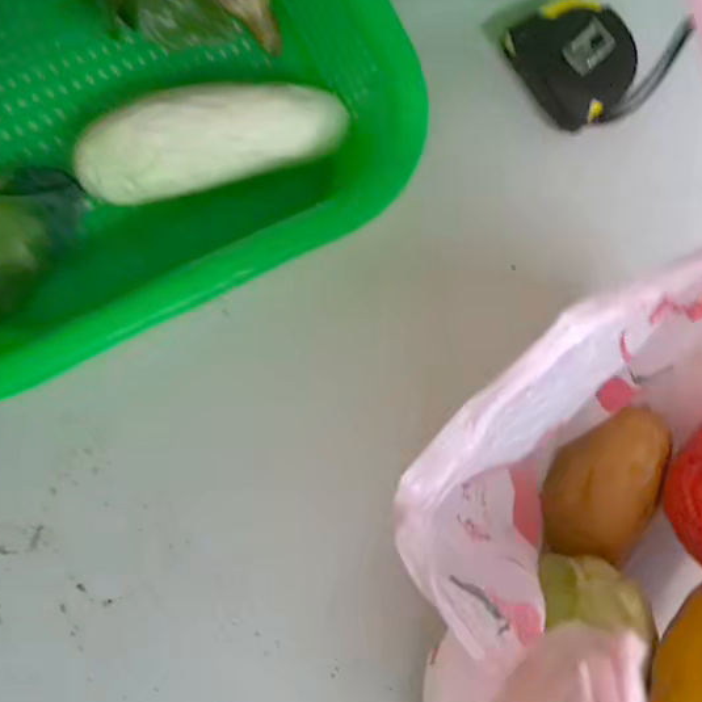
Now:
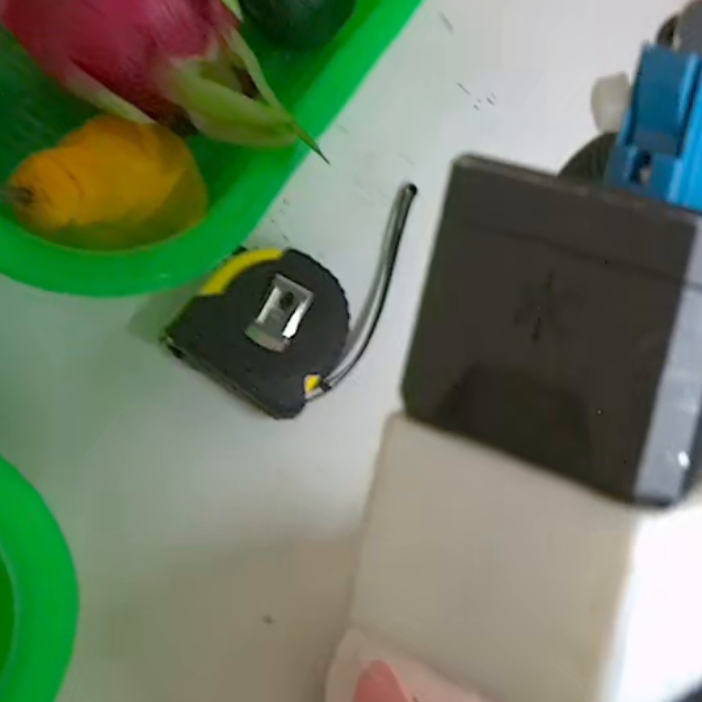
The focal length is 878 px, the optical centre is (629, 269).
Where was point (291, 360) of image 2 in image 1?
[589, 84]
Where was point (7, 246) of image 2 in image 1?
out of view
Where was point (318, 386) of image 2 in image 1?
[599, 114]
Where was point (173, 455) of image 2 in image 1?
[483, 125]
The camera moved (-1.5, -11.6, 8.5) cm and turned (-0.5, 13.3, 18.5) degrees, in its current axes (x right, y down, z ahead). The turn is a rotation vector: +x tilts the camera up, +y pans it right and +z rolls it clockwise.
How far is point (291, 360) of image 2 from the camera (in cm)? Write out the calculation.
Match in image 1: (589, 84)
Lens distortion: small, but non-square pixels can throw off triangulation
Depth ≈ 41.6 cm
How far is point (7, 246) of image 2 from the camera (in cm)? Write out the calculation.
Match in image 1: out of view, so can't triangulate
Depth ≈ 32.4 cm
